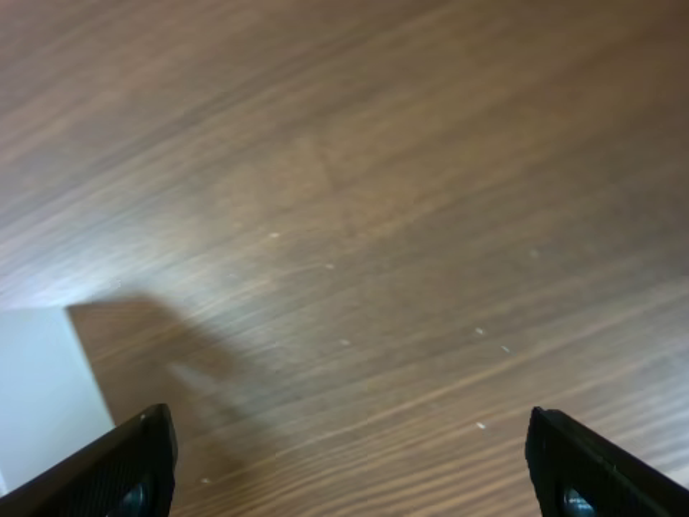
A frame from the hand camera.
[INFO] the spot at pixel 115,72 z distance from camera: 16.0 in
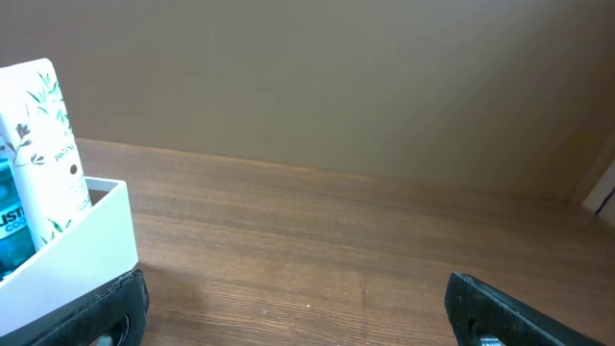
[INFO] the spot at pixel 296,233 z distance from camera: 17.1 in
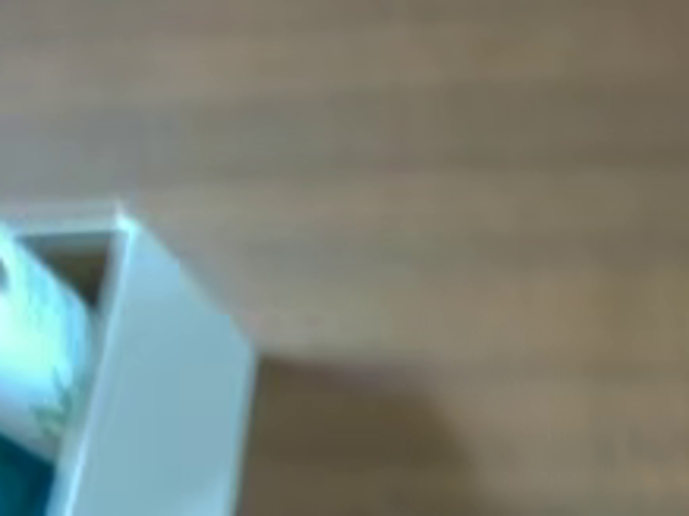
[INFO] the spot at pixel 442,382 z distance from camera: 16.1 in
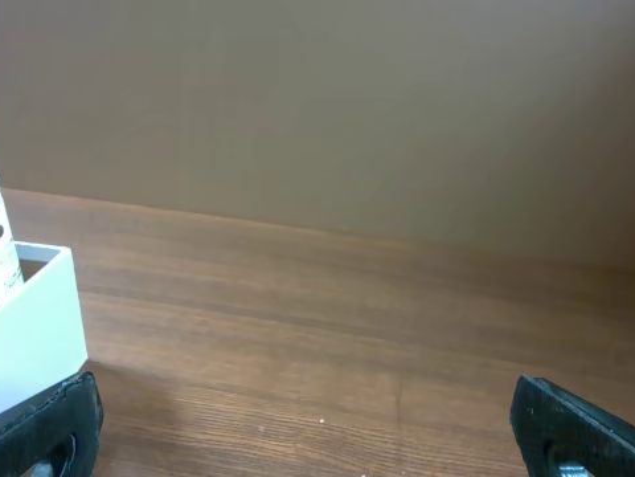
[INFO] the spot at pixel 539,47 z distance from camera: 20.0 in
